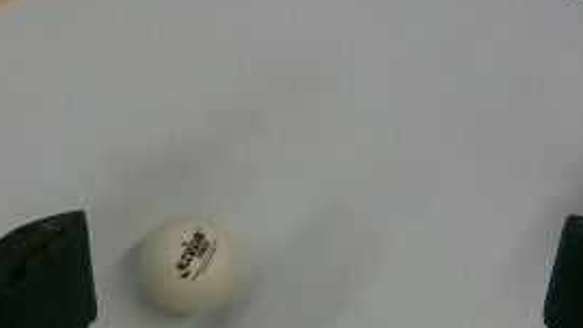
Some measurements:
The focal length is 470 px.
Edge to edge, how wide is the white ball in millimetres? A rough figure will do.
37 mm or so.

